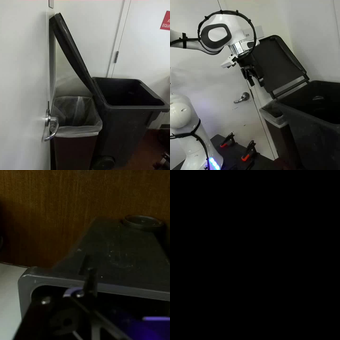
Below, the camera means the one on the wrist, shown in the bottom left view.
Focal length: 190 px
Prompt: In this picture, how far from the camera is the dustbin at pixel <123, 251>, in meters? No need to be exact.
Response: Approx. 0.68 meters

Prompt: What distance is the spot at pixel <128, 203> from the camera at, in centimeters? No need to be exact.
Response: Approx. 105 centimeters

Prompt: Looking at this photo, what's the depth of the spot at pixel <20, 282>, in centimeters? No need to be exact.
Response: Approx. 49 centimeters

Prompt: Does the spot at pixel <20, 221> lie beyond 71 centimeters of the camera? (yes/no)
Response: Yes

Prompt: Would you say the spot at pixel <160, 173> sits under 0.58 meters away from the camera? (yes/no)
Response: No

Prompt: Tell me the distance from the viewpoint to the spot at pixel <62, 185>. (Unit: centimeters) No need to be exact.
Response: Approx. 107 centimeters

